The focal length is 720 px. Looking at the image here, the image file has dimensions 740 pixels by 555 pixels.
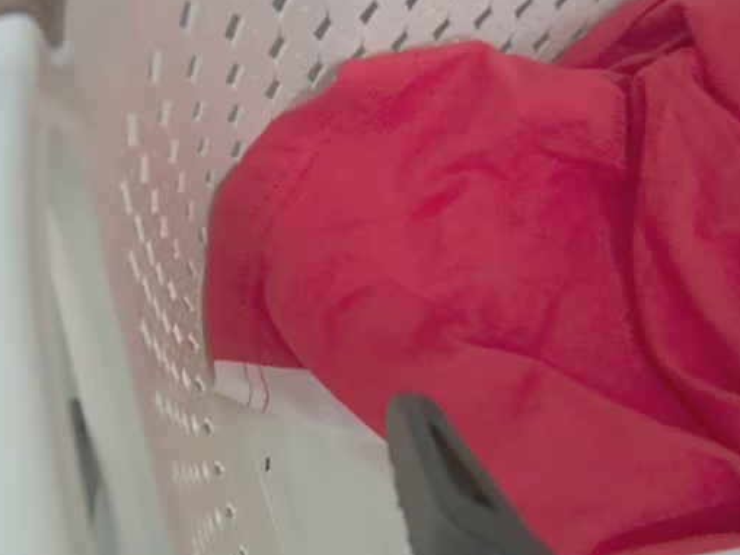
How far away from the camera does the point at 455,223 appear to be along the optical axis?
19.7 centimetres

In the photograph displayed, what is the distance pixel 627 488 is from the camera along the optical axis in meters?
0.181

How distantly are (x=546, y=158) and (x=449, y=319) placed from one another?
0.051m

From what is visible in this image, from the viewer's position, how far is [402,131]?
19.0 centimetres

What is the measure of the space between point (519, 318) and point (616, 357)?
2.8 cm

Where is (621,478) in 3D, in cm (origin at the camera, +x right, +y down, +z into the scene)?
(6.0, 4.9, 18.1)

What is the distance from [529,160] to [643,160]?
0.094ft

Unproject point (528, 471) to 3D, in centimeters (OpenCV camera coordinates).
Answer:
(3.9, 4.9, 18.4)

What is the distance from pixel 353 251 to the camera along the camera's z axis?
0.190m

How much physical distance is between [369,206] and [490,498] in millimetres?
118

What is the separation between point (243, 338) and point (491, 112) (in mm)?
88

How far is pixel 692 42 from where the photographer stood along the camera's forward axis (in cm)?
20.0

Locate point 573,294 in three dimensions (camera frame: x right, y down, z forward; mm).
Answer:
(54, 5, 202)

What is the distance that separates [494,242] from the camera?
0.199 metres

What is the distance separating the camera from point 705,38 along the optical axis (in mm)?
195

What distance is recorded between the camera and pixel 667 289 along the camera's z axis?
0.650 feet

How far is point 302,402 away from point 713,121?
5.13 inches

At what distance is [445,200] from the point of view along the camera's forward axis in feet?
0.647
